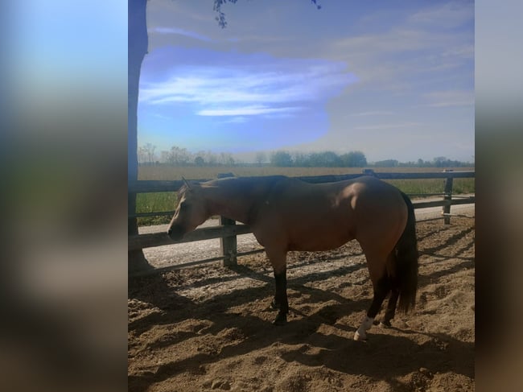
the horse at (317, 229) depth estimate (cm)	444.0
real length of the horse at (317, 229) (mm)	2350
